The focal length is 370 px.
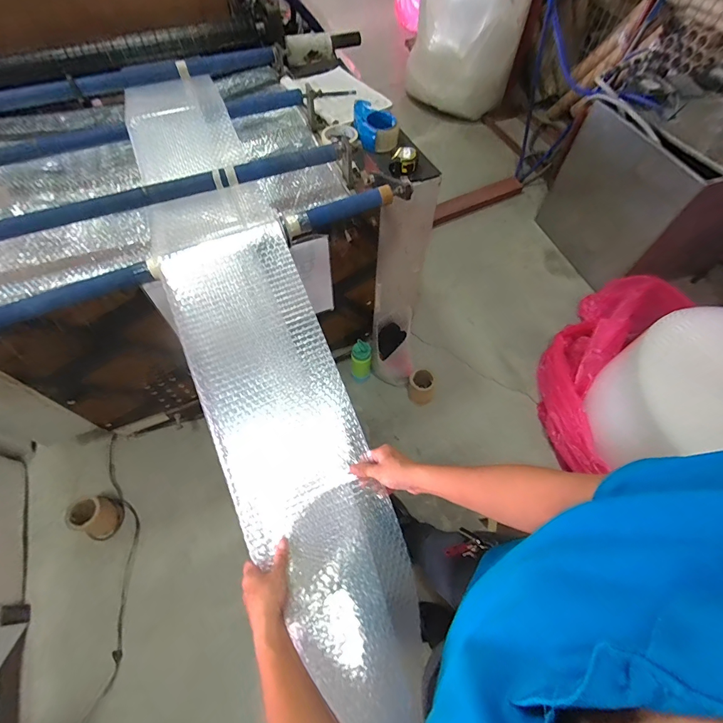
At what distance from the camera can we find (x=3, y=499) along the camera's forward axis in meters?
1.157

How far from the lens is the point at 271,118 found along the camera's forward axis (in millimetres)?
1034

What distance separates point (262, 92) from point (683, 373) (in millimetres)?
1484

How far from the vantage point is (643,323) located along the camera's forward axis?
4.748ft

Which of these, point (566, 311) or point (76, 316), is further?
point (566, 311)

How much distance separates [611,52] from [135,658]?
336.2cm

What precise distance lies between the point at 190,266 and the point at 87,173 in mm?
578

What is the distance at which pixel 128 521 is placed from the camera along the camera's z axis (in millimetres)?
1214

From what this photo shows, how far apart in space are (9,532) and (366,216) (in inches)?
55.99

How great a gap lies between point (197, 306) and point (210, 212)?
0.237 meters

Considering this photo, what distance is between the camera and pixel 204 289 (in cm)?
62.4

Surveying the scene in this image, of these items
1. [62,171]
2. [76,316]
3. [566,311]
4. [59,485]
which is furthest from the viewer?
[566,311]

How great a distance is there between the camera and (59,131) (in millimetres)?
1021

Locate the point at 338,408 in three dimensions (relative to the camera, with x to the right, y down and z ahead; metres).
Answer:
(-0.039, 0.077, 0.608)

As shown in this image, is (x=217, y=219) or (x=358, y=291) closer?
(x=217, y=219)

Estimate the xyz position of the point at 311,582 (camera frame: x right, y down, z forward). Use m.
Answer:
(-0.070, 0.308, 0.512)

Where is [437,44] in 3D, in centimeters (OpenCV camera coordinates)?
(46.2, -192.4, 223.3)

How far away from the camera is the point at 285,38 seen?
1.176m

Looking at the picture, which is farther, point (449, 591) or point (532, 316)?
point (532, 316)

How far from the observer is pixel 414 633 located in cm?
93.5

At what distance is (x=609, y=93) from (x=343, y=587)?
190.7 cm

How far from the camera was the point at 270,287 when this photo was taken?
647 mm

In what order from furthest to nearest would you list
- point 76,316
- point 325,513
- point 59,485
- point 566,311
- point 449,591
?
point 566,311 > point 59,485 > point 76,316 > point 449,591 > point 325,513
